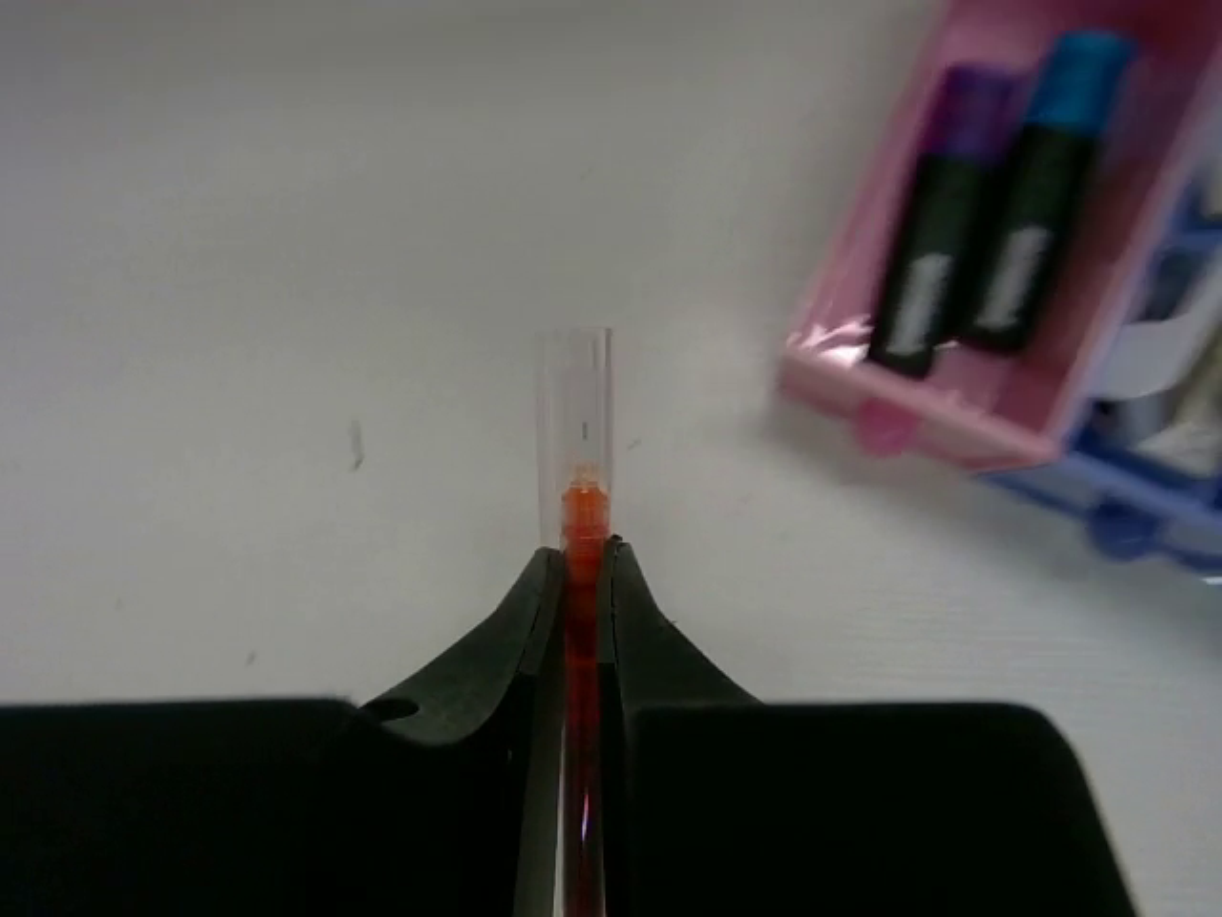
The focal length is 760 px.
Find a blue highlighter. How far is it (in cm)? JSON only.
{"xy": [1041, 182], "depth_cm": 24.2}
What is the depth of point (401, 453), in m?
0.30
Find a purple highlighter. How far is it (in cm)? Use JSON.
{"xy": [936, 220], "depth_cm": 24.8}
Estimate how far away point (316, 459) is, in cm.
30.3
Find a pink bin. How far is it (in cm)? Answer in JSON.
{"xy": [917, 411], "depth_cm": 20.0}
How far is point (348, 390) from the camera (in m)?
0.30
